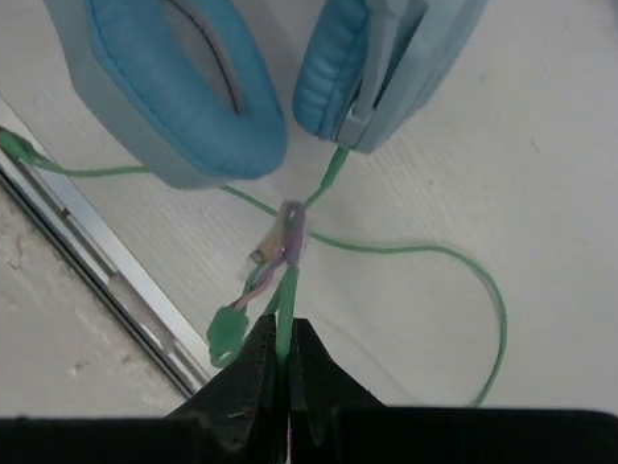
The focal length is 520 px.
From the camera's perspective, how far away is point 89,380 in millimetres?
365

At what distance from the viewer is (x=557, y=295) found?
0.393m

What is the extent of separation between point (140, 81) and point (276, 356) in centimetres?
12.5

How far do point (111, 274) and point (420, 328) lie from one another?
228 mm

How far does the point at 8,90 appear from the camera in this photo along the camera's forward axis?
0.331 meters

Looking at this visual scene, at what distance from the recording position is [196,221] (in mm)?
358

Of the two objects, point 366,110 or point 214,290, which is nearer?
point 366,110

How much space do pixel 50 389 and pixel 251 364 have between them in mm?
326

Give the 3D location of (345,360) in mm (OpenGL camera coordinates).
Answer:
(27, -96, -387)

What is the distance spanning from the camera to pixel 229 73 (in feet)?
0.767

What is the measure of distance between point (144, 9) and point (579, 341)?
37.9cm

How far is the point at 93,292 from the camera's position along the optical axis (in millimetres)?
357

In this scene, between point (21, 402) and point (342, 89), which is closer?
point (342, 89)

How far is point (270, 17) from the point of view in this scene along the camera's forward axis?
1.112 ft

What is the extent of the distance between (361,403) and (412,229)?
0.298m

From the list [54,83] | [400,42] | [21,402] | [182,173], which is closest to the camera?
[400,42]

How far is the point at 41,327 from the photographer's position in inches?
13.97

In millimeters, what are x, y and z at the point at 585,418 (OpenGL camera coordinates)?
(18, -12, -35)

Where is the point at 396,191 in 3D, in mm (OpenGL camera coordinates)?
(61, 28, -368)

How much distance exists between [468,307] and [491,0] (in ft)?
0.696

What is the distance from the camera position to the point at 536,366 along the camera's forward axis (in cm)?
40.3

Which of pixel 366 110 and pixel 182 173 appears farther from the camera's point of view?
pixel 182 173

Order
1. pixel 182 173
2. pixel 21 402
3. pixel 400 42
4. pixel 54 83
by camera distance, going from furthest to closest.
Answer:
pixel 21 402 → pixel 54 83 → pixel 182 173 → pixel 400 42
